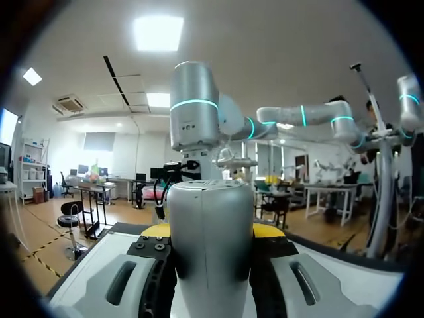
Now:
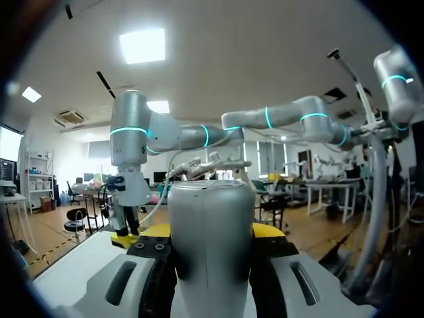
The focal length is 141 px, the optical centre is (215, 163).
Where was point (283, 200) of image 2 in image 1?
[285, 201]
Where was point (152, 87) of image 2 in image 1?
[158, 79]
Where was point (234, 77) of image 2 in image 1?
[243, 76]
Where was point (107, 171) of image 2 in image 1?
[103, 165]
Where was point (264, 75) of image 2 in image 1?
[273, 77]
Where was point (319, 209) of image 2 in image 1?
[317, 212]
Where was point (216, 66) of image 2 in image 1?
[228, 63]
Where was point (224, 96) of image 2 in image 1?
[231, 94]
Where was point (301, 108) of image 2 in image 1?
[333, 110]
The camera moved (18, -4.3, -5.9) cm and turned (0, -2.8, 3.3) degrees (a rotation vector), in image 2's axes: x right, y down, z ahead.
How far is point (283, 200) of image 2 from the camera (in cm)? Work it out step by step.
In image 1: (285, 201)
Lens distortion: too large to triangulate
Estimated depth ≈ 210.3 cm
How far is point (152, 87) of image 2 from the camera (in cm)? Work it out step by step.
In image 1: (158, 79)
Lens distortion: too large to triangulate
Estimated depth ≈ 216.4 cm
